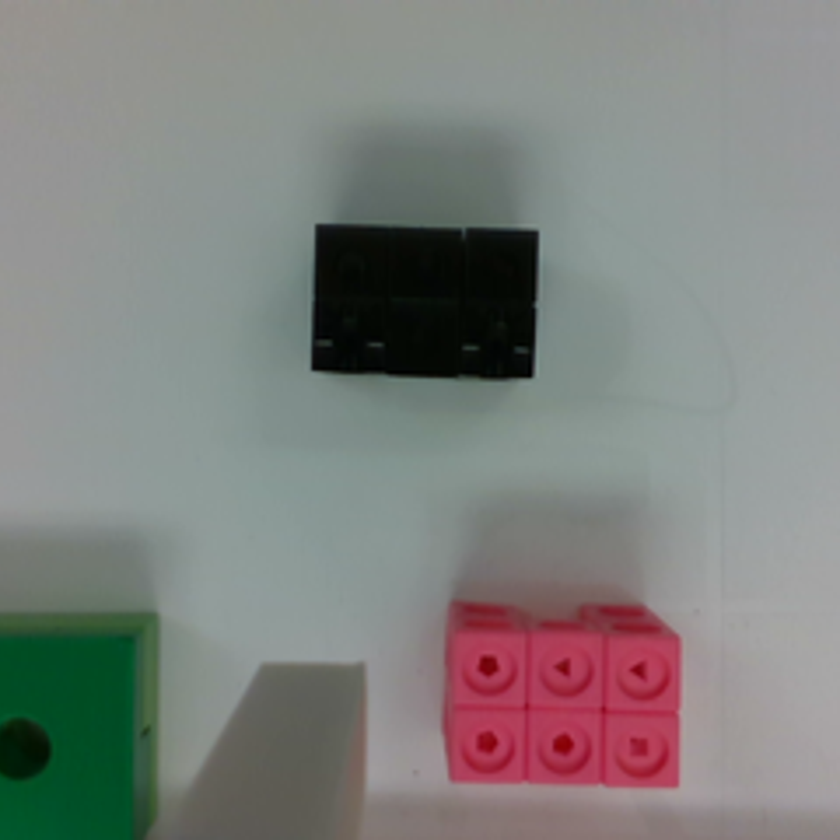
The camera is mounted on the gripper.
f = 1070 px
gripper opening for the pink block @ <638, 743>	2 cm.
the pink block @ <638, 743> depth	28 cm.
